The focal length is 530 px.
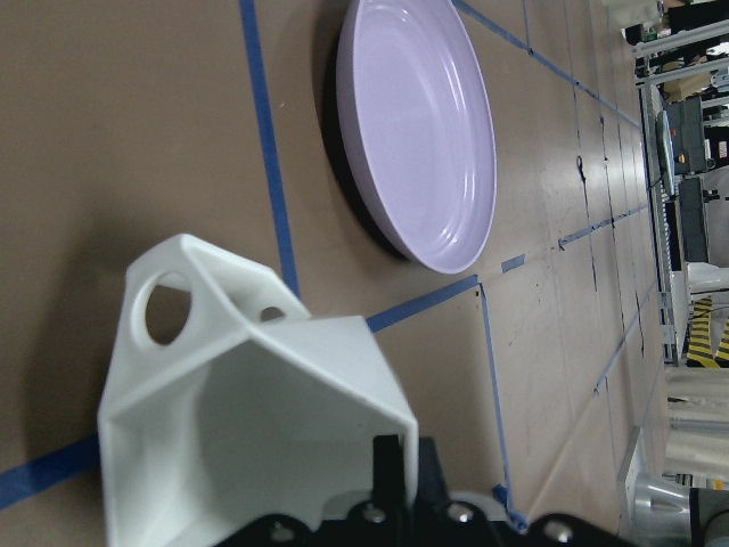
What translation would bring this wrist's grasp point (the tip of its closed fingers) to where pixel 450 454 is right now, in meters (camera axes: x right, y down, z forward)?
(0.047, 0.073, 0.223)

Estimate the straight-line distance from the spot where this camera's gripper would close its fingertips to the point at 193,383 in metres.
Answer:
0.074

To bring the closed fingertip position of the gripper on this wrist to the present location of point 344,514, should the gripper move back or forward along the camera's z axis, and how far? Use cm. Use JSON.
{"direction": "back", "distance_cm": 3.7}

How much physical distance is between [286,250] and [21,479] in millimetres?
137

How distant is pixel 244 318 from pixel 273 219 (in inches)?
4.15

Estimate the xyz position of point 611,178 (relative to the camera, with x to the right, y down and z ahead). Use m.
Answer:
(0.499, -0.195, 1.087)

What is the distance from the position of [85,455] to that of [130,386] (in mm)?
37

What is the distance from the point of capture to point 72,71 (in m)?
0.172

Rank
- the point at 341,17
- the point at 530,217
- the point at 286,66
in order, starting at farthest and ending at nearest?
the point at 530,217, the point at 341,17, the point at 286,66

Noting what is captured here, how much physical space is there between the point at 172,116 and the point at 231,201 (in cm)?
4.1

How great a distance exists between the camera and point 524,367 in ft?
1.758

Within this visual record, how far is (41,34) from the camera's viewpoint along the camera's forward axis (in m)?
0.165

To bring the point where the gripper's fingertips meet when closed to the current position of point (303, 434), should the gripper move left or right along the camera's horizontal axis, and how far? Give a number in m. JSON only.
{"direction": "left", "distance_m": 0.035}

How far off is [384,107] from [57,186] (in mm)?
209

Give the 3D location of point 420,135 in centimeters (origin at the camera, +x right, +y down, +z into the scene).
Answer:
(3.6, -9.6, 36.9)

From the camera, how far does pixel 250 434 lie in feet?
0.614

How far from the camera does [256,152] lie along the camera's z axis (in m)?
0.240

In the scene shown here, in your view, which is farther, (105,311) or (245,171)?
(245,171)

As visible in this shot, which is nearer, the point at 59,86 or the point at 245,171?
the point at 59,86

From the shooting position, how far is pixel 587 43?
0.972m

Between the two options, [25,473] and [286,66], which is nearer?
[25,473]

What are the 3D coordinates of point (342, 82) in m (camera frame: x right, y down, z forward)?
(-0.014, -0.097, 0.269)

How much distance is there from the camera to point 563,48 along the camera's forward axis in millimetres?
798

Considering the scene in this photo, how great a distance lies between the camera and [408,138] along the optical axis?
0.353 metres

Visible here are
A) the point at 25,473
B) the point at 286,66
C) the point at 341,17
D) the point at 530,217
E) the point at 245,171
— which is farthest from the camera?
the point at 530,217

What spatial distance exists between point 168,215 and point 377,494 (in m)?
0.131

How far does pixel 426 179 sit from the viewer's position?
371 millimetres
